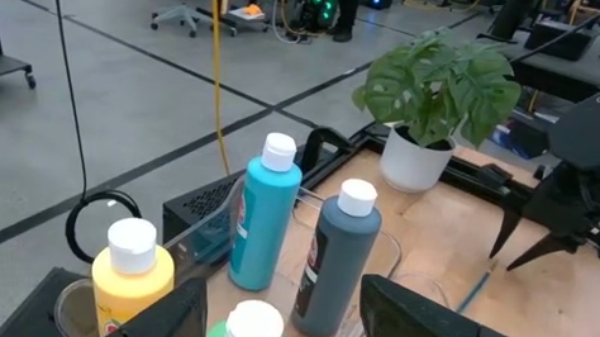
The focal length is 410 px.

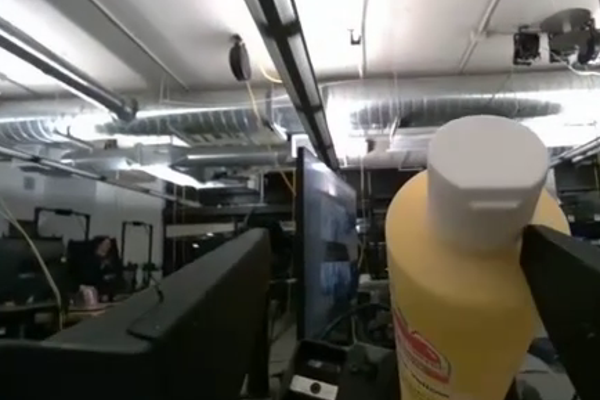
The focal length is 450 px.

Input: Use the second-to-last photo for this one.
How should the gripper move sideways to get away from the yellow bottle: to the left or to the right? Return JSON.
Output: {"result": "right"}
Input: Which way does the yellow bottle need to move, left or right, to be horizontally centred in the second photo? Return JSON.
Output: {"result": "left"}
